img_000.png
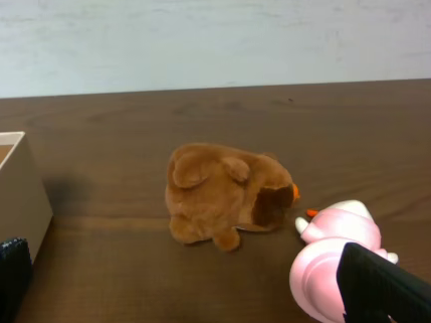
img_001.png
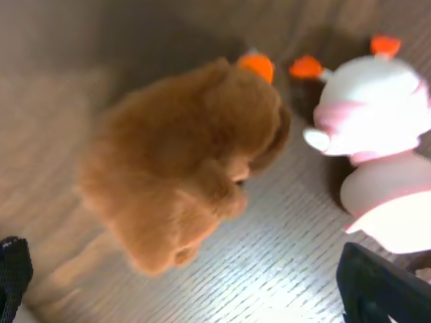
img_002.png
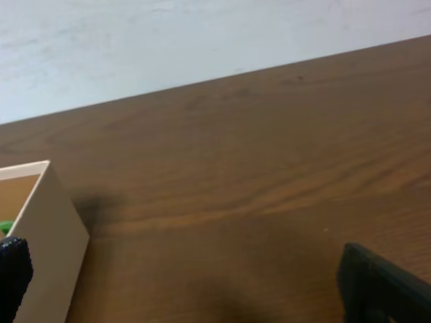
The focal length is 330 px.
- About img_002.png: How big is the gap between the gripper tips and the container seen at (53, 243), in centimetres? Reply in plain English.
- Distance from the fingertips to the container seen at (53, 243): 20.9 cm.
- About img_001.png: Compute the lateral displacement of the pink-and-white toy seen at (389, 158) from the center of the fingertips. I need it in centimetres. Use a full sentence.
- The arm's lateral step to align the jaws with the pink-and-white toy seen at (389, 158) is 10.8 cm right.
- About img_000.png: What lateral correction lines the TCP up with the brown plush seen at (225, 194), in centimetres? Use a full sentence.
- The lateral shift required before the jaws line up with the brown plush seen at (225, 194) is 3.7 cm right.
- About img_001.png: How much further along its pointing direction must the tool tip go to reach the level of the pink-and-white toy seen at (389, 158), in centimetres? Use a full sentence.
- The fingertips would draw level with the pink-and-white toy seen at (389, 158) after a forward move of 7.9 cm.
